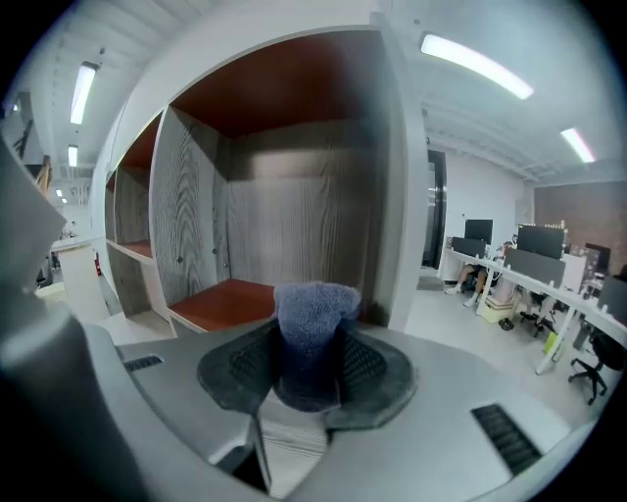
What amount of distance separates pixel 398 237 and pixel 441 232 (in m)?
3.334

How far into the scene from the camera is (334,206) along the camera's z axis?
20.7cm

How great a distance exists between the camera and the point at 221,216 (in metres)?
0.240

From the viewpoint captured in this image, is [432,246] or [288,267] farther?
[432,246]

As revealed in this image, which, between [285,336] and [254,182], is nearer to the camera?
[285,336]

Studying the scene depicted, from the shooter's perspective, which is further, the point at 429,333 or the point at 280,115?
the point at 429,333

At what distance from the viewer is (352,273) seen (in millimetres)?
213

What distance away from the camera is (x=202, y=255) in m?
0.205

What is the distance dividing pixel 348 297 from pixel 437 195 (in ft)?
11.149

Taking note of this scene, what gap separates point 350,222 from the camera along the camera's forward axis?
0.670 feet

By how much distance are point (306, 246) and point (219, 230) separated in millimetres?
158

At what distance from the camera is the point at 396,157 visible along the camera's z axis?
0.268 ft

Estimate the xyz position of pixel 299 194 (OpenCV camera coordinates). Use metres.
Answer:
(-0.019, -0.079, 0.217)

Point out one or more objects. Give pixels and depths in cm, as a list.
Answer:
- blue cloth [311,329]: 7.4 cm

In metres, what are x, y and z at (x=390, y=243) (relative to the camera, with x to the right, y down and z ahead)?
(0.056, -0.002, 0.098)

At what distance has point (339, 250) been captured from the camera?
21.4 cm

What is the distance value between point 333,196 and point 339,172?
0.121 ft

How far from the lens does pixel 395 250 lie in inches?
3.43
